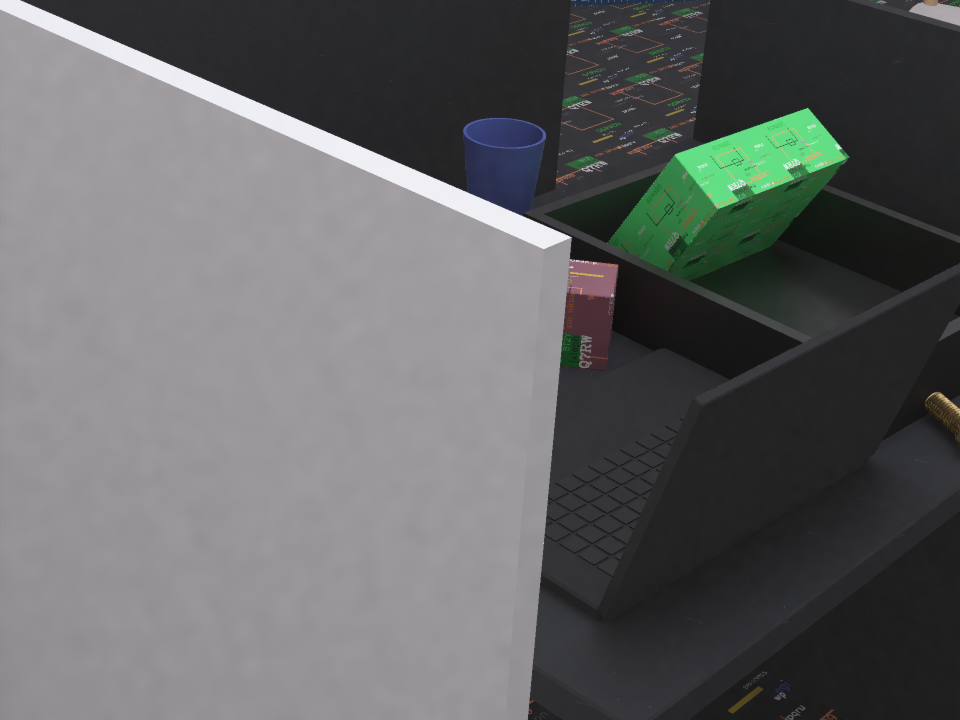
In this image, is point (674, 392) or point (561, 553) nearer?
point (561, 553)

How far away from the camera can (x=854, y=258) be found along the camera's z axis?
5.448ft

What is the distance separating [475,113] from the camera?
1995 mm

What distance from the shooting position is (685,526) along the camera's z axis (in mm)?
1135

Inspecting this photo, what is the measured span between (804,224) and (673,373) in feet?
1.104

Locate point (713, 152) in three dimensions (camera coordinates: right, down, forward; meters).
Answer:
(0.216, -0.192, 1.519)

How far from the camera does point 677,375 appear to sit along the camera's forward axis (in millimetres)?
1439

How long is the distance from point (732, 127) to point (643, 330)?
0.542m

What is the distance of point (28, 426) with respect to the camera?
1.184m

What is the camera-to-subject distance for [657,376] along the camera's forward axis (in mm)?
1435

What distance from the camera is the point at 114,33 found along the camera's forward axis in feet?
5.121

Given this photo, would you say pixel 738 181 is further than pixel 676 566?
Yes

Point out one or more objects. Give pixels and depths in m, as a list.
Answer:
- box (730, 196): 1.493 m

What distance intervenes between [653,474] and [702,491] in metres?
0.183

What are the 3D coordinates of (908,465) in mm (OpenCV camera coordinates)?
(352, 87, 1353)

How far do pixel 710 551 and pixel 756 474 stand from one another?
0.253ft

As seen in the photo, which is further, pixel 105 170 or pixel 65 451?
pixel 65 451

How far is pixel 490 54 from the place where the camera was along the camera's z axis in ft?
6.479
